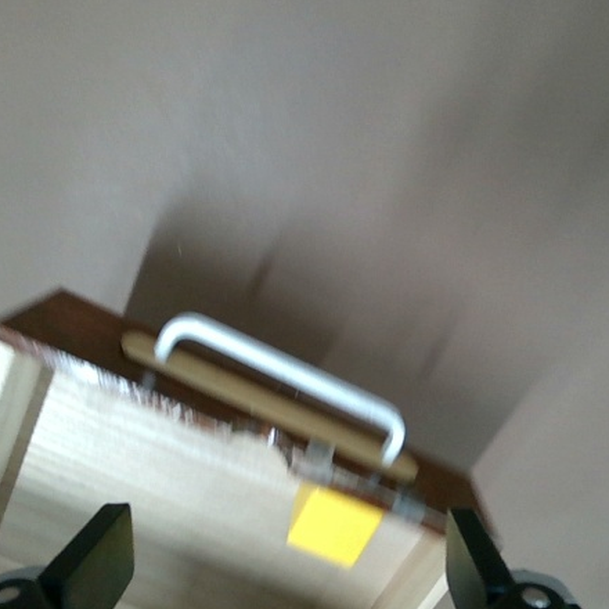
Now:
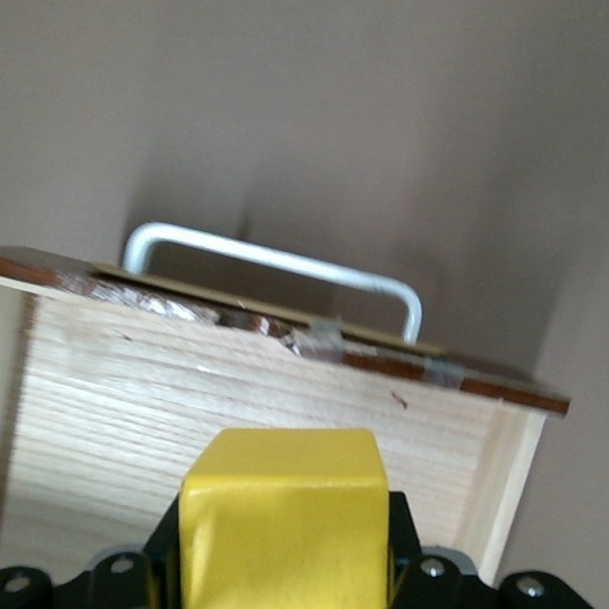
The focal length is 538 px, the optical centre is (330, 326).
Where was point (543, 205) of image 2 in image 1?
[541, 310]
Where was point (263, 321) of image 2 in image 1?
[270, 436]
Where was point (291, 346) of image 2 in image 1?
[287, 460]
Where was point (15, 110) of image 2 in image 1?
[57, 105]
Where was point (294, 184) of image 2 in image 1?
[318, 240]
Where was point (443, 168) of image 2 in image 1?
[461, 258]
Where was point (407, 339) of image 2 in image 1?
[385, 460]
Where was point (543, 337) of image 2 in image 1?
[507, 418]
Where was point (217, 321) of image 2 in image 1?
[229, 433]
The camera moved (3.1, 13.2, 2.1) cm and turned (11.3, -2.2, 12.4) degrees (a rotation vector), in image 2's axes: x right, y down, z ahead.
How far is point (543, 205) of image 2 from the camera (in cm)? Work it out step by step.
In image 1: (541, 310)
Lens distortion: small
Corrected for the turn = (541, 310) rotated by (-11.3, 2.2, -12.4) degrees = (569, 368)
Parallax in y = 368 - 205 = 163 px
Pixels from centre = 368 - 326 = 42 px
Depth = (focal length * move down - pixels from centre * move ahead) / parallax = (538 * 13.2 - 42 * 2.1) / 163 = (7101.6 - 88.2) / 163 = 7013.4 / 163 = 43.0 cm
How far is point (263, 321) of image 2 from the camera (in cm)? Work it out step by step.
In image 1: (270, 436)
Lens distortion: small
Corrected for the turn = (270, 436) rotated by (-11.3, 2.2, -12.4) degrees = (326, 560)
Parallax in y = 560 - 321 = 239 px
Pixels from centre = 560 - 326 = 234 px
Depth = (focal length * move down - pixels from centre * move ahead) / parallax = (538 * 13.2 - 234 * 2.1) / 239 = (7101.6 - 491.4) / 239 = 6610.2 / 239 = 27.7 cm
